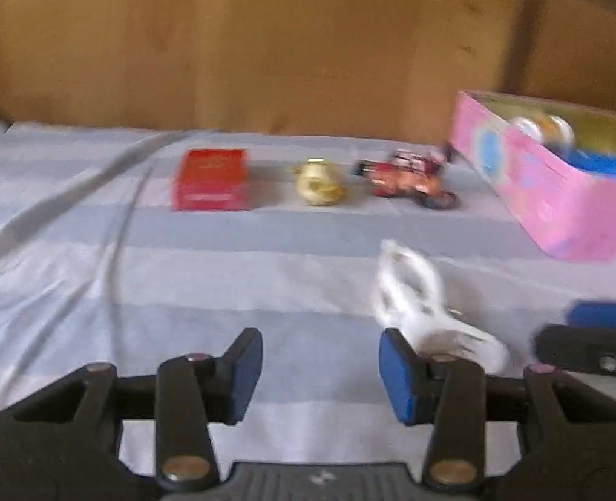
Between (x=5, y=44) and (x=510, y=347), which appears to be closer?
(x=510, y=347)

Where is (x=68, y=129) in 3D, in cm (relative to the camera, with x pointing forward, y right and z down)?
(49.4, -30.1, -14.9)

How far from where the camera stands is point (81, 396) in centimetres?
8.4

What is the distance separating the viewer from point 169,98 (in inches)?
19.16

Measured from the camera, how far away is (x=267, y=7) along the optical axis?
0.435 metres

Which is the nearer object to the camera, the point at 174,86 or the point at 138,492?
the point at 138,492

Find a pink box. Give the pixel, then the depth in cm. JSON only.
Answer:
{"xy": [609, 201], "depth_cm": 25.8}

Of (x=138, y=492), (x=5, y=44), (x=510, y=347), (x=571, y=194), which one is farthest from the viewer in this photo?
(x=5, y=44)

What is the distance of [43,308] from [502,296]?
257 millimetres

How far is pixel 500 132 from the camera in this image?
369 millimetres

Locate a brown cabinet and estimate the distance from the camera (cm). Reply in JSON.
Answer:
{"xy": [590, 44], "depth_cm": 45.9}

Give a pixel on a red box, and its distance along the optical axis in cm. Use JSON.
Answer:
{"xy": [210, 178], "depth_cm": 31.9}

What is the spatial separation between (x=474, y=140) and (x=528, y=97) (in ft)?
0.498

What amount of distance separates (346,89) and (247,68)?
11.7cm

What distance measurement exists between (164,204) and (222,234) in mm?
65

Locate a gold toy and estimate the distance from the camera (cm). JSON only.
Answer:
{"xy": [319, 184], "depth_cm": 32.6}

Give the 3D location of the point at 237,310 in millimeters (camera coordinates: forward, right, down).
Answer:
(226, -36, 30)

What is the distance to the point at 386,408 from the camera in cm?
17.6

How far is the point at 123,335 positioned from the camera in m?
0.202

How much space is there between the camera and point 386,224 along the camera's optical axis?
0.317 metres

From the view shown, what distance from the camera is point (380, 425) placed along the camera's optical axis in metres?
0.169

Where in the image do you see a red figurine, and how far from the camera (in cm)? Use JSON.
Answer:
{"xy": [406, 178], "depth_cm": 34.7}
